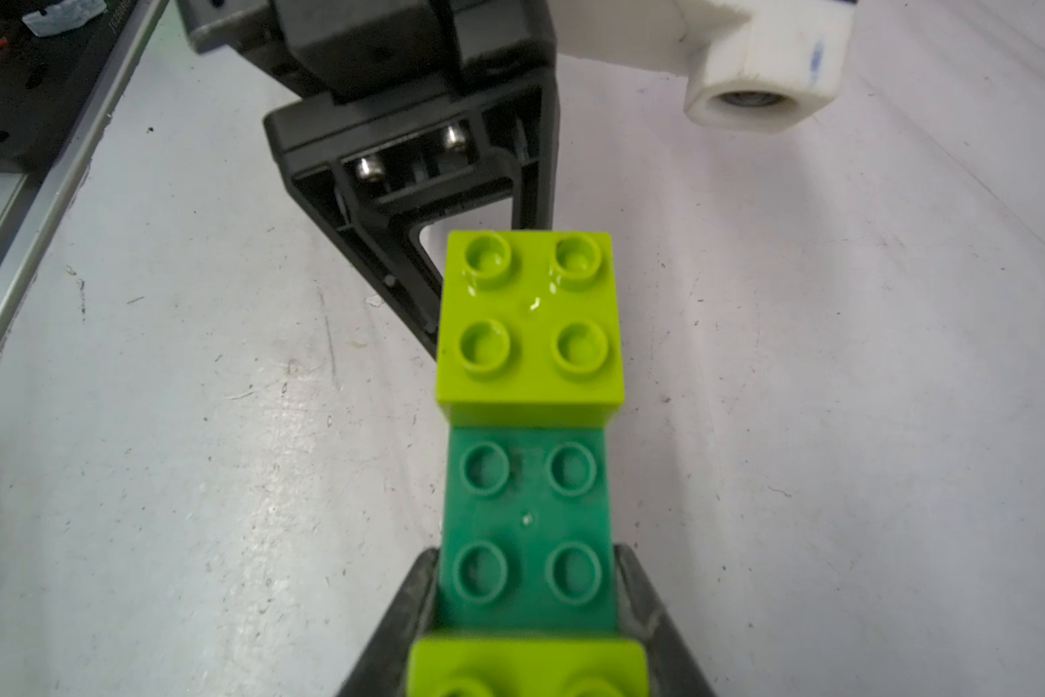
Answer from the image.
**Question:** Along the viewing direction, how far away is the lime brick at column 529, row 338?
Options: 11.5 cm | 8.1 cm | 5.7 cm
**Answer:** 8.1 cm

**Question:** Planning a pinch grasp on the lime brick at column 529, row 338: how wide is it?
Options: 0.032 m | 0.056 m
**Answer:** 0.032 m

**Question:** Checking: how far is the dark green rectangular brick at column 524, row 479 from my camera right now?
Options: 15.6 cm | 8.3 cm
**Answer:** 8.3 cm

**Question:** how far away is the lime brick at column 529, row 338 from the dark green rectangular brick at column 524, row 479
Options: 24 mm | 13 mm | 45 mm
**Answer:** 24 mm

